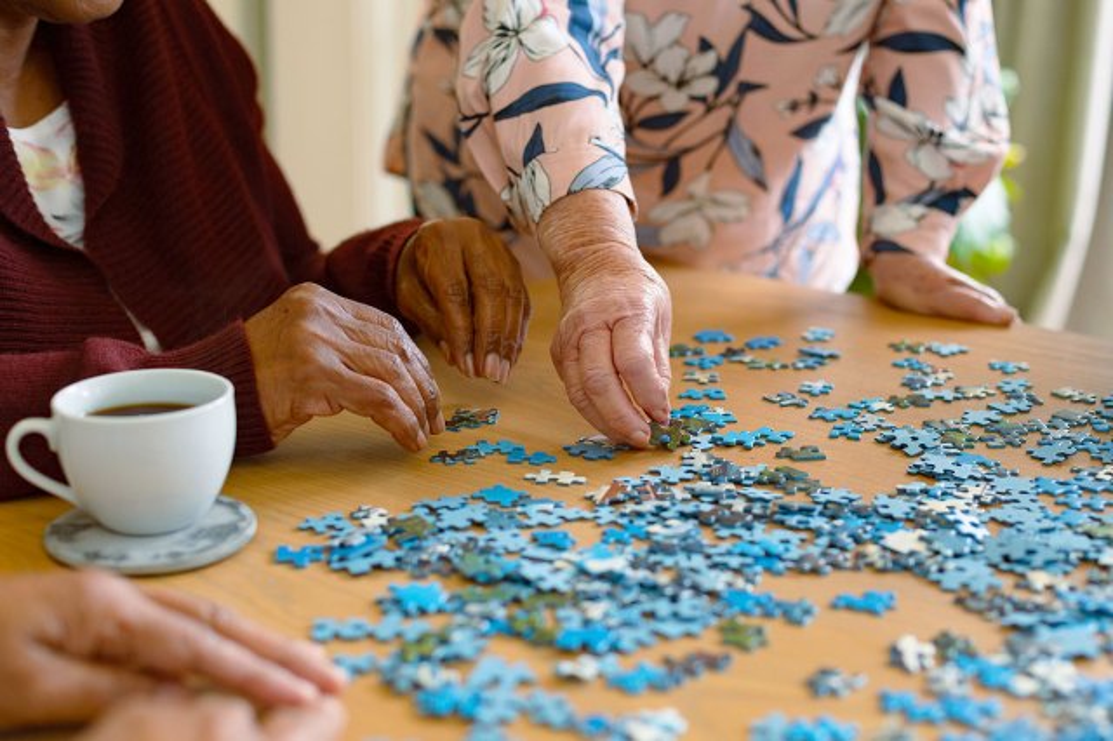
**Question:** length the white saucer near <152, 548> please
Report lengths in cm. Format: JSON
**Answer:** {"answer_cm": 10.8}

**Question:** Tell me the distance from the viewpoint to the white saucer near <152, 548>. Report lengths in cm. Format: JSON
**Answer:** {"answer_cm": 98.8}

